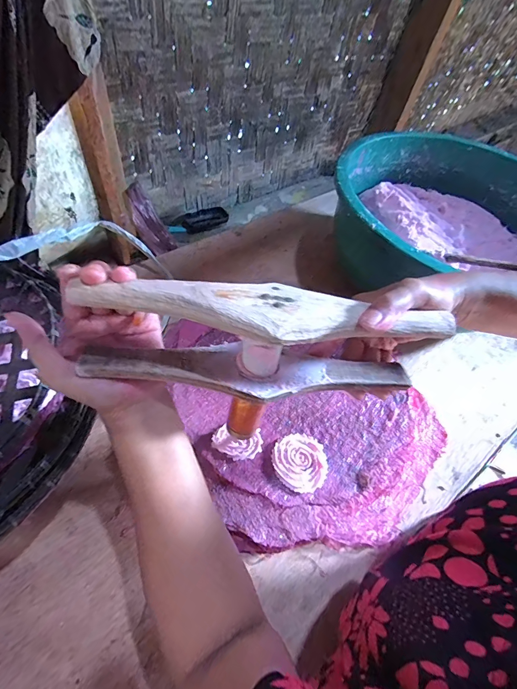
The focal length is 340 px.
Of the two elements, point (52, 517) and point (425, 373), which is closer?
point (52, 517)

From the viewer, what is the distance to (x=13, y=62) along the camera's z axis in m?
0.39

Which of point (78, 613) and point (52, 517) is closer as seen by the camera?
point (78, 613)

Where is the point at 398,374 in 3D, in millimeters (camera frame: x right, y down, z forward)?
(136, 30, 332)

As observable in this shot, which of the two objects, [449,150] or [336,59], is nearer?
[449,150]

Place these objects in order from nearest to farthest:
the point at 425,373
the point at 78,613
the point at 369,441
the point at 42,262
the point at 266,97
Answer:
the point at 78,613
the point at 369,441
the point at 425,373
the point at 42,262
the point at 266,97

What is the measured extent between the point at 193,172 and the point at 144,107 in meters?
0.18

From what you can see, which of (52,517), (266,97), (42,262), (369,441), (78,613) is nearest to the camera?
(78,613)

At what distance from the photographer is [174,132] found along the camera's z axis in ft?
2.36

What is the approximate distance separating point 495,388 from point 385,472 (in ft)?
0.92

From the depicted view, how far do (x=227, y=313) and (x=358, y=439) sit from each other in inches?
13.05

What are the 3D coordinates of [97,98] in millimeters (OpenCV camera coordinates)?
(-242, -370, 514)

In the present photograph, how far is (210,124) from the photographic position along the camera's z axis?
2.476 feet

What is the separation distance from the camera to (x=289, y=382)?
0.969 ft

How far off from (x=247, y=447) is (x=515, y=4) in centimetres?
150.6

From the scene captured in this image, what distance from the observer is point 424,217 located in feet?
2.25

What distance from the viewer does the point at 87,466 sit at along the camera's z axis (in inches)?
17.48

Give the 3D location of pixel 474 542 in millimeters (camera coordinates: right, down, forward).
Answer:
(163, 150, 258)

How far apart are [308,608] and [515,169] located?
2.790 feet

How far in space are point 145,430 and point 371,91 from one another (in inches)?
44.09

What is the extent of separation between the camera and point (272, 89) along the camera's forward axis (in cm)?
78.4

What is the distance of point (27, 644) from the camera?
1.102 feet

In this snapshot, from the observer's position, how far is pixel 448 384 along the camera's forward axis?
0.57m
